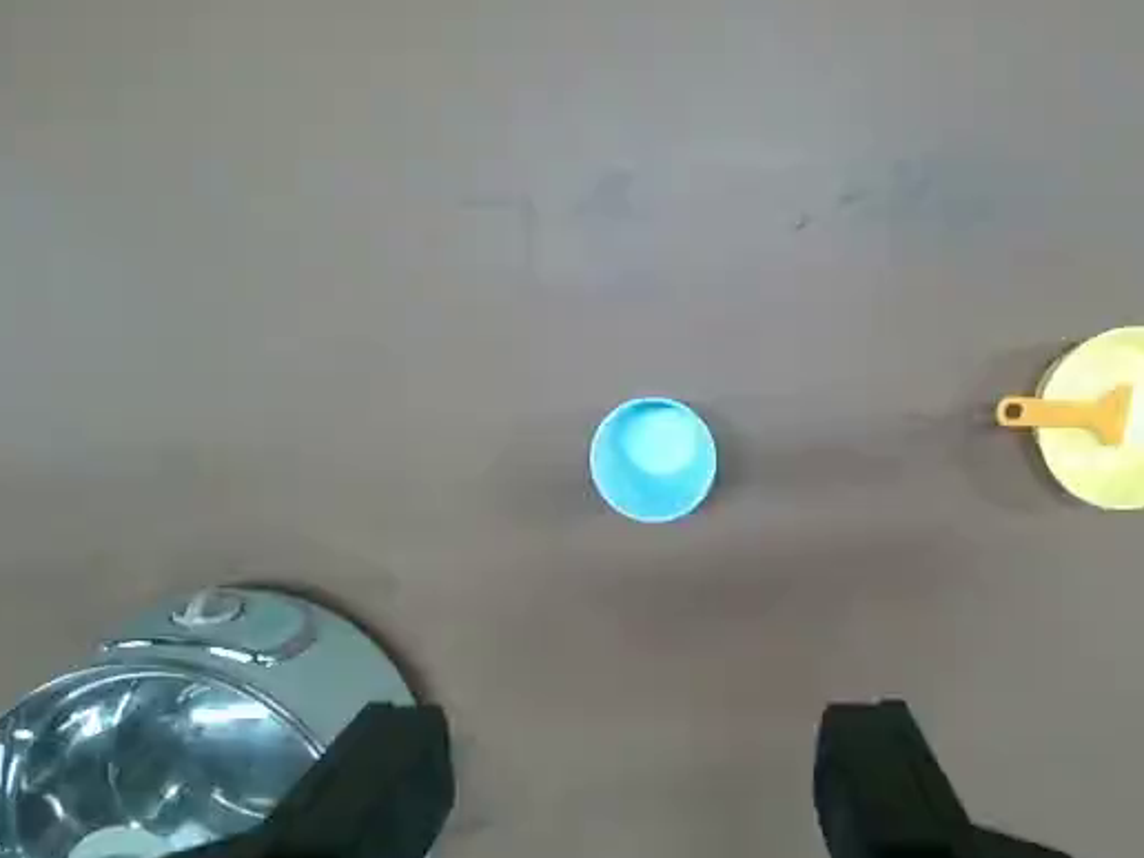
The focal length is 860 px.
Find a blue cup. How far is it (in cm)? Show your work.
Location: (652, 448)
Edge pixels: (652, 397), (652, 522)
Span in the image = 522 - 397 = 125 px
Real span ≈ 8.4 cm
Distance = focal length × real span / span in the image = 860 × 8.4 / 125 = 57.8 cm
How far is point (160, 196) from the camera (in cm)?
57.5
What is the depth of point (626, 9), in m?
0.55
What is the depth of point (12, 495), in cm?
61.6
